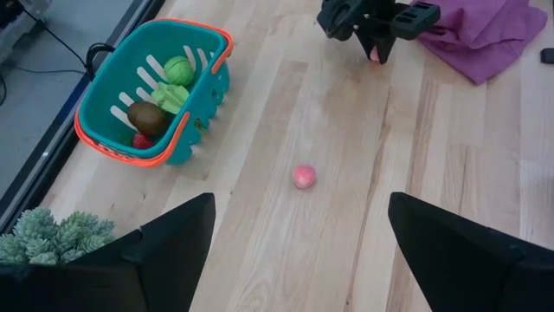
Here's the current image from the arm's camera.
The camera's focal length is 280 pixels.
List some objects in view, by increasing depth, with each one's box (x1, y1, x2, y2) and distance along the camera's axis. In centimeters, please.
- green succulent plant: [0, 208, 114, 264], 28.8 cm
- black plastic part: [317, 0, 440, 64], 37.5 cm
- purple cloth: [419, 0, 547, 84], 41.3 cm
- brown kiwi: [127, 101, 169, 136], 42.8 cm
- red strawberry: [132, 133, 153, 149], 43.7 cm
- light green toy vegetable: [151, 82, 190, 114], 43.9 cm
- teal plastic basket: [75, 19, 233, 166], 44.5 cm
- light green toy vegetable: [164, 56, 195, 87], 46.5 cm

